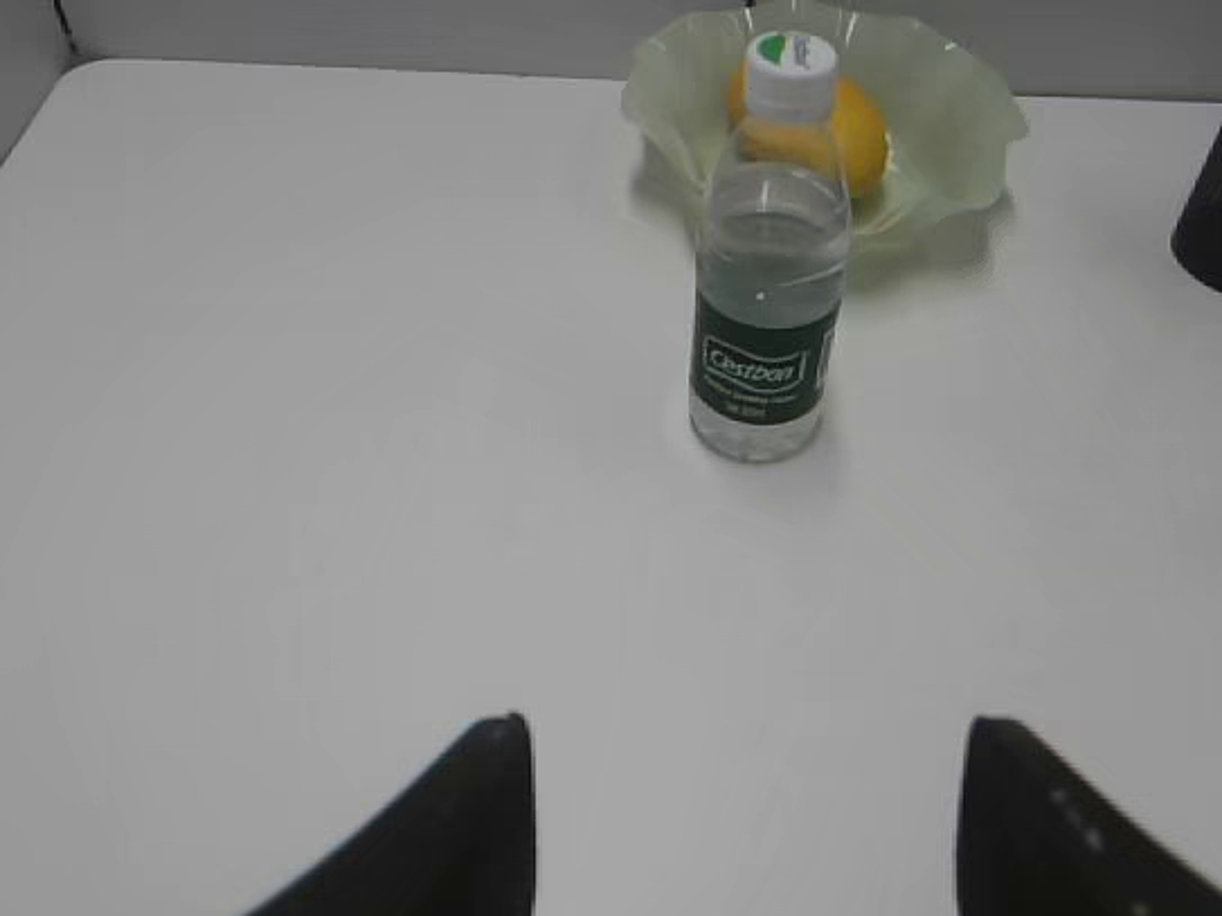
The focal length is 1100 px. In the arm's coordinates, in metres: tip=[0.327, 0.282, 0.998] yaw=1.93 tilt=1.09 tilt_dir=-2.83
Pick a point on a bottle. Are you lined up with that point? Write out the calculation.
Bottle: pixel (773, 246)
Spot straight below the gripper: below the picture
Offset right in the picture ~ 0.026 m
Offset up in the picture ~ 0.283 m
Picture right, in the arm's axes = (cos(yaw), sin(yaw)) = (cos(1.93), sin(1.93)) = (-0.352, 0.936)
Picture up, in the arm's axes = (-sin(yaw), cos(yaw)) = (-0.936, -0.352)
Move = offset right * picture right + offset up * picture up = 0.026 * (-0.352, 0.936) + 0.283 * (-0.936, -0.352) = (-0.274, -0.075) m
Target = tip + move = (0.327, 0.282) + (-0.274, -0.075) = (0.053, 0.207) m
Distance to move = sqrt((-0.274)**2 + (-0.075)**2) = 0.284 m
Lined up (within 0.02 m)? 0.284 >= 0.02, so no
